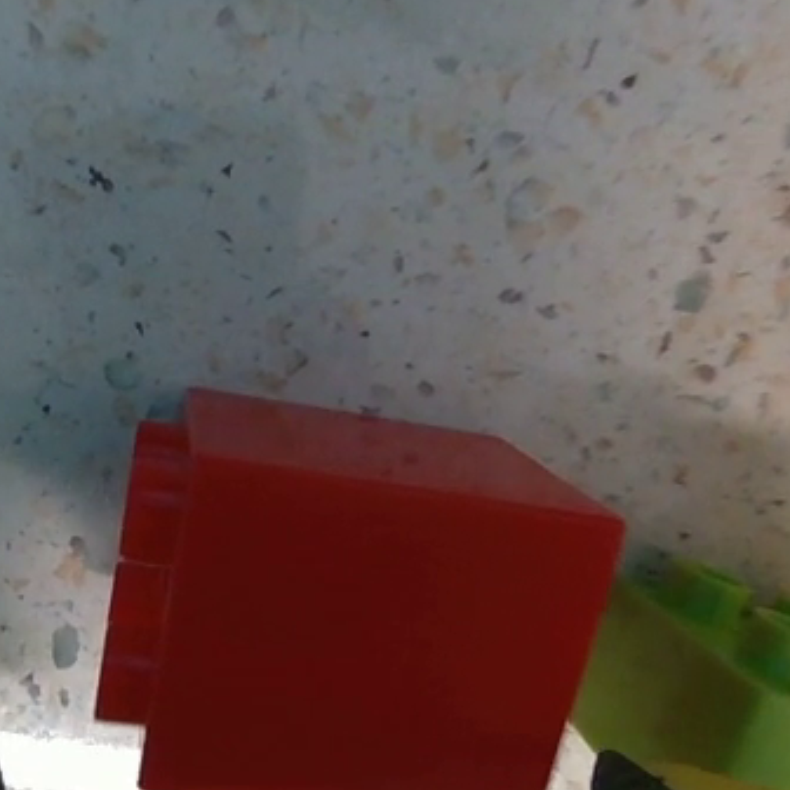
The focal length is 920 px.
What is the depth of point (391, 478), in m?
0.079
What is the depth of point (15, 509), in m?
0.104
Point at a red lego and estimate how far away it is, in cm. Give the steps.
Position in the image: (358, 612)
Opposite edges: (113, 581), (587, 652)
Apparent size = √((587 − 113)² + (652 − 581)²) = 479 px
Real size ≈ 4.3 cm
Distance = focal length × real size / apparent size = 920 × 4.3 / 479 = 8.3 cm
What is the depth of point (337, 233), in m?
0.101
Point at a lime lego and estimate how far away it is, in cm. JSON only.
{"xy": [770, 694], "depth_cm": 8.7}
